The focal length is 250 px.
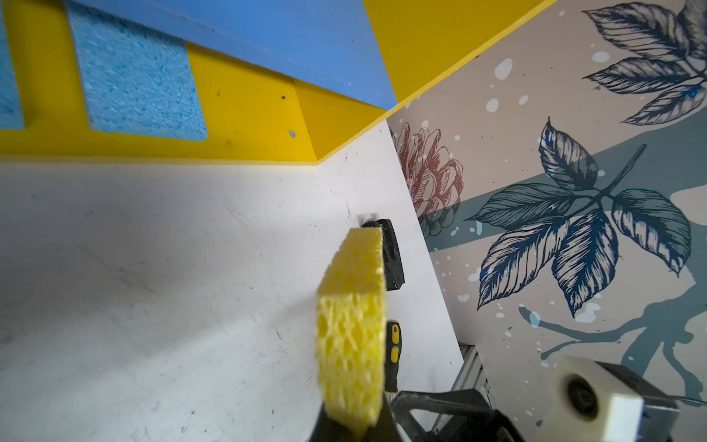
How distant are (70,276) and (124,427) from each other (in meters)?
0.096

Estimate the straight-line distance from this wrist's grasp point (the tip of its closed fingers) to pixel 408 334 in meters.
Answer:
0.348

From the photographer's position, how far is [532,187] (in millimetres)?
469

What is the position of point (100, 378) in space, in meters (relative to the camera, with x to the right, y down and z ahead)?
(-0.158, 0.096, 0.156)

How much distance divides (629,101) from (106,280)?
2.164 ft

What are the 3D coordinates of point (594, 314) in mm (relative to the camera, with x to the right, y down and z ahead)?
(426, 162, 436)

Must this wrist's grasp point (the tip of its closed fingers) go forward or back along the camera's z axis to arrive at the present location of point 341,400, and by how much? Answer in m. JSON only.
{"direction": "back", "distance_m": 0.035}

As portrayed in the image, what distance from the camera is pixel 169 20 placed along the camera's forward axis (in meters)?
0.108

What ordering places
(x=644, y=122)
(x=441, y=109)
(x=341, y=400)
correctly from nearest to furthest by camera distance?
(x=341, y=400)
(x=644, y=122)
(x=441, y=109)

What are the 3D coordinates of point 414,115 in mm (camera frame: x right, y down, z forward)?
(151, -227, 605)

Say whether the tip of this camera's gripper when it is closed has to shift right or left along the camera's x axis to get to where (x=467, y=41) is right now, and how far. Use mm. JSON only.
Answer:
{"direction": "right", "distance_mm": 101}

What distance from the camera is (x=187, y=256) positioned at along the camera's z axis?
0.209 metres

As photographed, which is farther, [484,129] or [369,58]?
[484,129]

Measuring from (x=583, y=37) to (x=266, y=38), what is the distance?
20.70 inches

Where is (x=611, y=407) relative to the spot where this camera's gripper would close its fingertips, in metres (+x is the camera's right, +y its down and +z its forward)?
(0.139, 0.044, 0.038)

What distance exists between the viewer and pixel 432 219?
1.984 ft

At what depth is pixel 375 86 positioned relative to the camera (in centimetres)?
23.2

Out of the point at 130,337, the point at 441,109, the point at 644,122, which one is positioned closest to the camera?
the point at 130,337

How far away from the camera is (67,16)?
0.184 metres

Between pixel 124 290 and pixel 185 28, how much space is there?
16.7 centimetres

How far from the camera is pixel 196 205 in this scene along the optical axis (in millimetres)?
226

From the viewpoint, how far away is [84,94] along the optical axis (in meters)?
0.172

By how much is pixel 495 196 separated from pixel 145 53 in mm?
565

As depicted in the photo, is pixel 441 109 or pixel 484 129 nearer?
pixel 484 129

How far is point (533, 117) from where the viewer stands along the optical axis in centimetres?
45.6

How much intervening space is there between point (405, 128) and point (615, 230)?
1.419ft

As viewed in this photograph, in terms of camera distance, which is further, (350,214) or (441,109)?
(441,109)
